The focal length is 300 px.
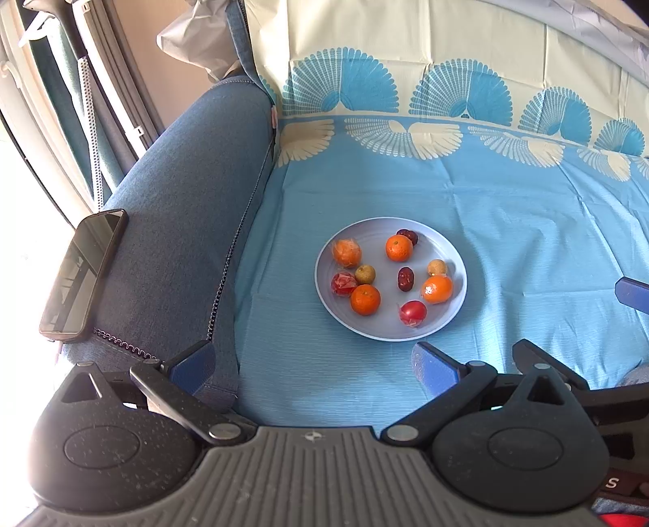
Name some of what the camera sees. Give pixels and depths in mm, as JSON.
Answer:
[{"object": "plate", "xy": [329, 259], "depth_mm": 406}]

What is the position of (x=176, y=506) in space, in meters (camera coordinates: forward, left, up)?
(0.035, 0.024, -0.040)

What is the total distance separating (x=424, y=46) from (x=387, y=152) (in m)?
0.28

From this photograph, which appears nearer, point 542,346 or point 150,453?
point 150,453

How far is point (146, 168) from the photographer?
1.199 ft

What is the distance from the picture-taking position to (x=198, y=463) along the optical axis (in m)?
0.05

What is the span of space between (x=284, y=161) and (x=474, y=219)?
0.40 m

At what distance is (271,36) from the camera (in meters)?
0.52

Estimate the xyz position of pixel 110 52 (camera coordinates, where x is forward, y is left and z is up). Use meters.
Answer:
(0.559, 0.612, 0.654)

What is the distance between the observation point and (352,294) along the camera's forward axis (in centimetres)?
36.4

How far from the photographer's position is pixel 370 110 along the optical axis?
2.028ft

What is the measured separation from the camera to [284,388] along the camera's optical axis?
0.32 metres

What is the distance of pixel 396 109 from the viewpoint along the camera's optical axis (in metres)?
0.61

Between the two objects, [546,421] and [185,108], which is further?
[185,108]

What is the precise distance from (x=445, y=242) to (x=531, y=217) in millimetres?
211

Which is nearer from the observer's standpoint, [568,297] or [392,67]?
[568,297]

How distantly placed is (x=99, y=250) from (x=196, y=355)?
240 millimetres

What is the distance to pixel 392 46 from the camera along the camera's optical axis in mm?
508
